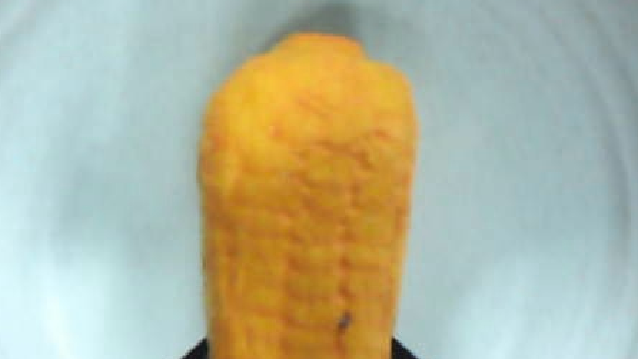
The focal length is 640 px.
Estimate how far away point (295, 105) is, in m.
0.10
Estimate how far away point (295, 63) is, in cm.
10.0
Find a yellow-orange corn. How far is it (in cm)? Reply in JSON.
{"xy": [311, 129], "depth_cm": 9.5}
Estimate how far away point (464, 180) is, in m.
0.14
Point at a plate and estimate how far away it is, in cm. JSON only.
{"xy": [37, 36], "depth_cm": 12.3}
